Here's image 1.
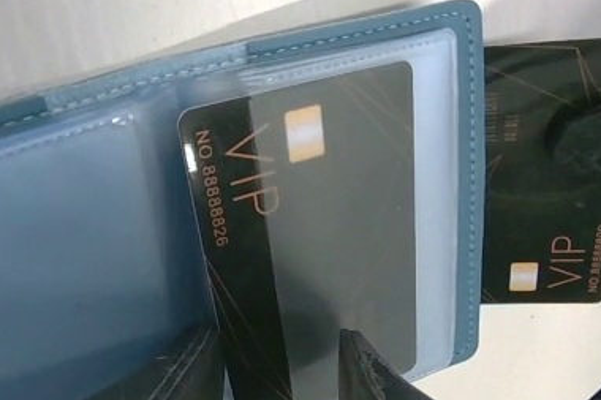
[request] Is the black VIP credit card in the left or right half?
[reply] Right
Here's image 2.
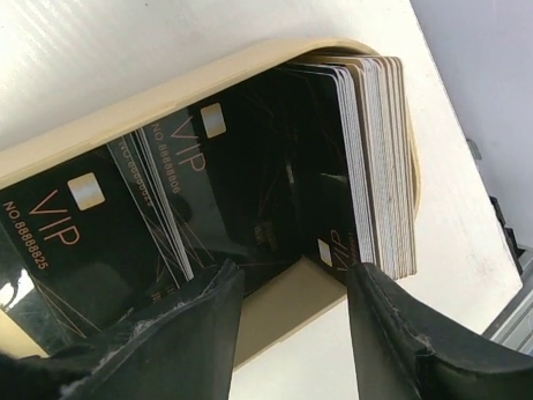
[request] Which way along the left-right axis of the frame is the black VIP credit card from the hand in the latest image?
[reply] Left
